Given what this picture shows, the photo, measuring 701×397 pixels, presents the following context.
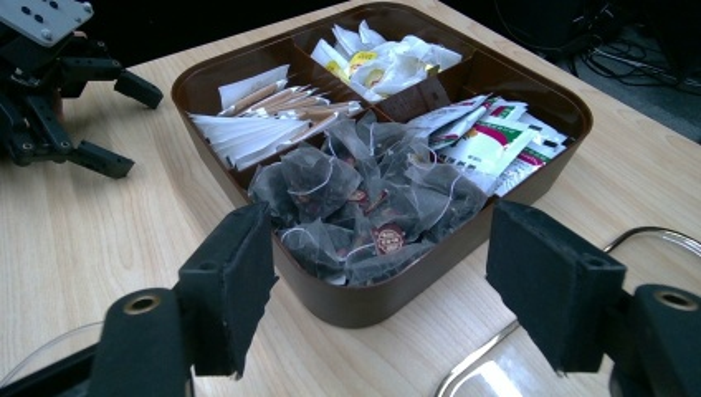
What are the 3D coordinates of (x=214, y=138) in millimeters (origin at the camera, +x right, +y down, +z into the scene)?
(-100, -44, 263)

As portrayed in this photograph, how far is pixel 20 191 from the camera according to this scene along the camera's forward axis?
30.2cm

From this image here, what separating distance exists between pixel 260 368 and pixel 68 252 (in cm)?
17.5

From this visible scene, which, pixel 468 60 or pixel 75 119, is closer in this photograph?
pixel 468 60

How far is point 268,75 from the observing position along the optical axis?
1.064 ft

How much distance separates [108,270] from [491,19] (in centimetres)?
153.5

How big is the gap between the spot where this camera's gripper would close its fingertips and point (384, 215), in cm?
10.4

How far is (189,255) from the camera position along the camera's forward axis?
264 mm

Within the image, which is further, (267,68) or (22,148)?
(267,68)

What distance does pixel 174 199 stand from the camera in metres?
0.30

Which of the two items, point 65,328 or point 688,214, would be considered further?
point 688,214

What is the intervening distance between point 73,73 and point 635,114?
0.53 m

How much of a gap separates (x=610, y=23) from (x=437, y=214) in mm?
1941

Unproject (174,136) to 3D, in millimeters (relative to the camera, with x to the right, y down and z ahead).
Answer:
(-169, -59, 344)

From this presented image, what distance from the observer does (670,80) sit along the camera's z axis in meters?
1.51

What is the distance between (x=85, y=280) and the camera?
252 millimetres

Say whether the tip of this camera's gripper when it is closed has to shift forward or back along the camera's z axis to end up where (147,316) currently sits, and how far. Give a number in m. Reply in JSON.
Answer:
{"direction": "back", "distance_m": 0.053}

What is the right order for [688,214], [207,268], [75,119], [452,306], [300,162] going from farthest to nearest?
[75,119]
[688,214]
[452,306]
[300,162]
[207,268]

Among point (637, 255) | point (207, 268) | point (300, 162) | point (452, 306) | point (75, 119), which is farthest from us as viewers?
point (75, 119)

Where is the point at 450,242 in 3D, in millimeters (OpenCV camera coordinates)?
(58, 25, 206)

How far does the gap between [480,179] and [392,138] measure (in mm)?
67

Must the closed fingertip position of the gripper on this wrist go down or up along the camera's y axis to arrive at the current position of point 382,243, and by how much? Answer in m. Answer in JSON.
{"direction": "down", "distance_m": 0.020}

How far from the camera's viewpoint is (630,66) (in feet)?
5.18

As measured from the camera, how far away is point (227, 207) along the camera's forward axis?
29.1 cm

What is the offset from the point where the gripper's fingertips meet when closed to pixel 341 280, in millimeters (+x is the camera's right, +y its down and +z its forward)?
(-14, 41, 97)

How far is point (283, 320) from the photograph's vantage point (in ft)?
0.77
